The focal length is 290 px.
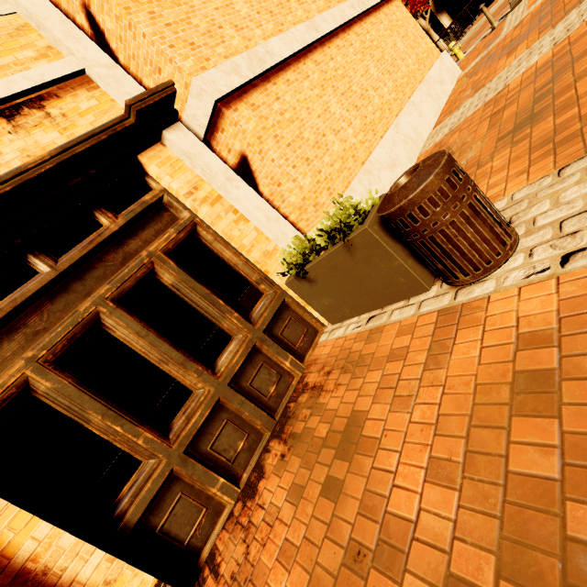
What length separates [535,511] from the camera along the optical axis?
1.15 metres

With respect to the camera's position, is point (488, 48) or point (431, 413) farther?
point (488, 48)

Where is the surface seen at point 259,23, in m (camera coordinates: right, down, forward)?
(-0.62, -4.83, 5.25)

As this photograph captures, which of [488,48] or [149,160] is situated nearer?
[149,160]

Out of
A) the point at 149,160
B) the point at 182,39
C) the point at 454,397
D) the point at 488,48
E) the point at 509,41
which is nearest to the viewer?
the point at 454,397

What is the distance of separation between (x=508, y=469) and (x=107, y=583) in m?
2.88

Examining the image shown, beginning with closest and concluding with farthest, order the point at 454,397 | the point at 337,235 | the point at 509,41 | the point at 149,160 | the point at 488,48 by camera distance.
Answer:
the point at 454,397 → the point at 337,235 → the point at 149,160 → the point at 509,41 → the point at 488,48

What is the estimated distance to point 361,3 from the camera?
742cm

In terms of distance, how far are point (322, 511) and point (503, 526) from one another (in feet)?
3.70

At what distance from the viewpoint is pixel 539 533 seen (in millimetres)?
1102

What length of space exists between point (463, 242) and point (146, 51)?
4.94 m

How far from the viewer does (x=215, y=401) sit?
3082mm

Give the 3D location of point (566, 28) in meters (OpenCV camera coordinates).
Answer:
(4.17, -4.04, 4.48)

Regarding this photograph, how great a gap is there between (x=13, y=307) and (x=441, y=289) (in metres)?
3.68

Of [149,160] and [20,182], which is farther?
[149,160]

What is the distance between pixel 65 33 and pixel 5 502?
446cm

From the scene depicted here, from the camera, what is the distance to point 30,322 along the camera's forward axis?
2598 mm

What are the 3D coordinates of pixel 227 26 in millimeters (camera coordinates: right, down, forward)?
(-1076, -4387, 4816)

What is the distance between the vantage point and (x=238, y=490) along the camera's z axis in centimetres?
294

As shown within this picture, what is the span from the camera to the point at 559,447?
123 cm

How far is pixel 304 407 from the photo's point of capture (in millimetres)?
3059

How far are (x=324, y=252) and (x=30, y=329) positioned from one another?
2747mm

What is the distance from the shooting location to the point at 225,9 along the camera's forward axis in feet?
16.1
